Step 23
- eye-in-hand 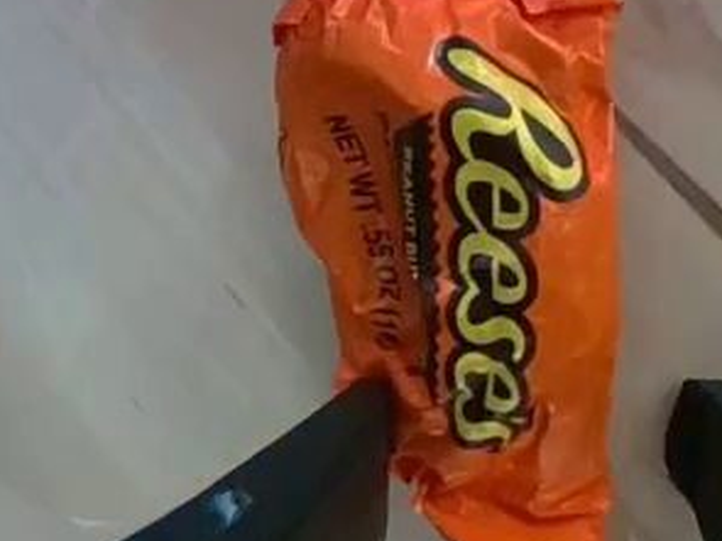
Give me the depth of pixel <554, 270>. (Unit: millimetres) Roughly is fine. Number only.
83
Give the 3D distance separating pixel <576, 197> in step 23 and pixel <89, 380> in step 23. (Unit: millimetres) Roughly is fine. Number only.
82
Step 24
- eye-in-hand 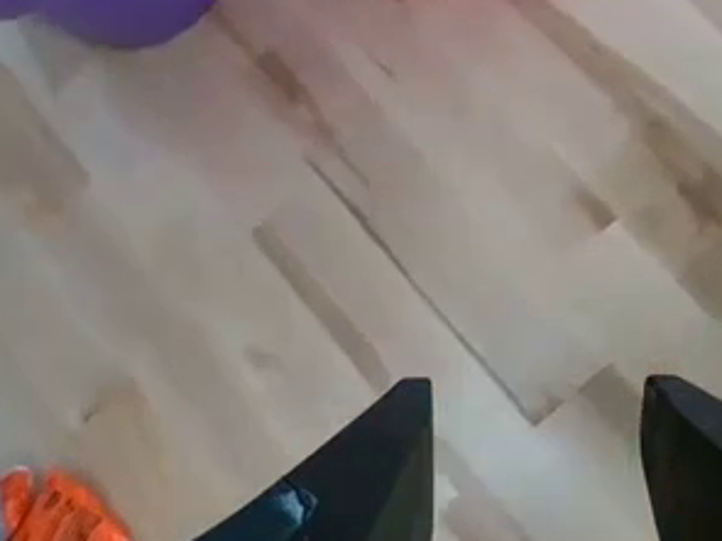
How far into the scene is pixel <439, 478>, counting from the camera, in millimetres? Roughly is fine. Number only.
347
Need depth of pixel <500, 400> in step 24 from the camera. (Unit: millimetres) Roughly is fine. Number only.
342
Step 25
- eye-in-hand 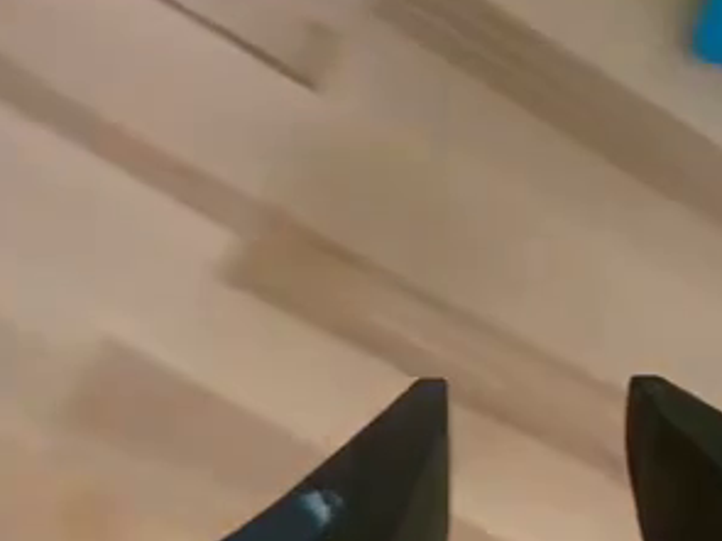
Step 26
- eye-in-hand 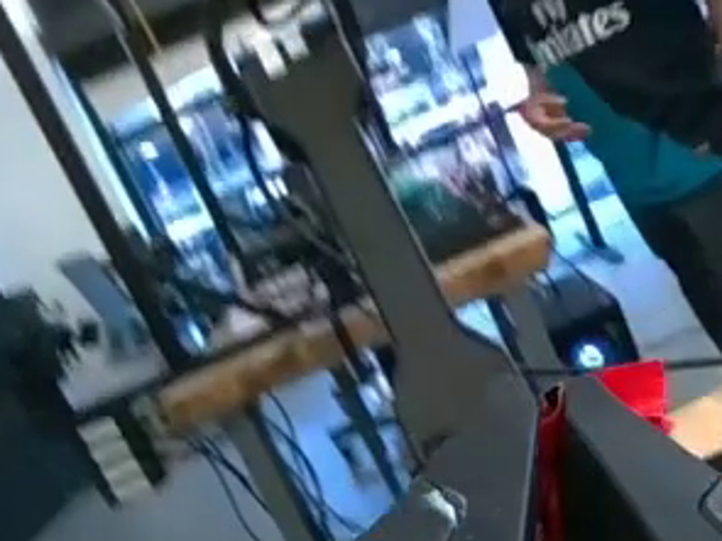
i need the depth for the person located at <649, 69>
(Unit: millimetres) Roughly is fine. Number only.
1424
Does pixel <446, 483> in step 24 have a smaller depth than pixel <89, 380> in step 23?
Nope.
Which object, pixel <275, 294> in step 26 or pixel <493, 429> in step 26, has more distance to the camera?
pixel <275, 294> in step 26
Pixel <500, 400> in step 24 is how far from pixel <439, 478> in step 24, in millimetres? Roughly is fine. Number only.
44
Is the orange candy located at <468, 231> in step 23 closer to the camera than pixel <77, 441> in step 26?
Yep.
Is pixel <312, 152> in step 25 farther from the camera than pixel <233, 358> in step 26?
Nope.
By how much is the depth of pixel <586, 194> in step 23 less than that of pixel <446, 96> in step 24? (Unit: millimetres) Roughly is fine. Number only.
283
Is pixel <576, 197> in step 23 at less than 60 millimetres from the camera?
Nope.
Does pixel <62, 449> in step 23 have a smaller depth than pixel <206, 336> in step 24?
Yep.
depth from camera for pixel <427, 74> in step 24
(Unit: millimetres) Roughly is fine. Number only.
370
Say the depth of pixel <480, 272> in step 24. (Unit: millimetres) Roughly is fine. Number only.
351
